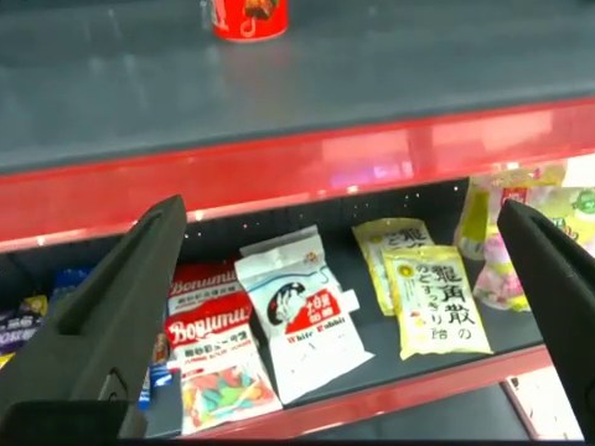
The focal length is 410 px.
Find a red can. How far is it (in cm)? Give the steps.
Location: (249, 20)
Opposite edges: (212, 21), (286, 21)
Size in pixels = 286 - 212 = 74 px
Physical size ~ 6.3 cm
Depth = focal length * physical size / size in pixels = 410 * 6.3 / 74 = 34.9 cm
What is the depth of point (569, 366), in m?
0.094
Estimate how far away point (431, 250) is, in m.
0.691
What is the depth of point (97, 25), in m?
0.382
